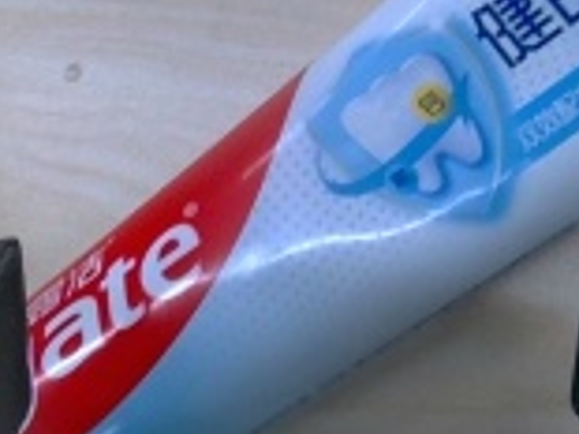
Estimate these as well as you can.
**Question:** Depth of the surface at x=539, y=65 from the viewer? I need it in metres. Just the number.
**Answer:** 0.122

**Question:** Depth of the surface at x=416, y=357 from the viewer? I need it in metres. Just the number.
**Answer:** 0.142

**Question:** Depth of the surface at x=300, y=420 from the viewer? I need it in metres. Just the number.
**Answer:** 0.145

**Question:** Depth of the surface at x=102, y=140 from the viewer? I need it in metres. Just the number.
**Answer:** 0.153

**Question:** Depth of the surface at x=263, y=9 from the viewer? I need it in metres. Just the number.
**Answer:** 0.149

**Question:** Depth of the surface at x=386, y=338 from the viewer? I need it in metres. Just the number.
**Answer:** 0.127

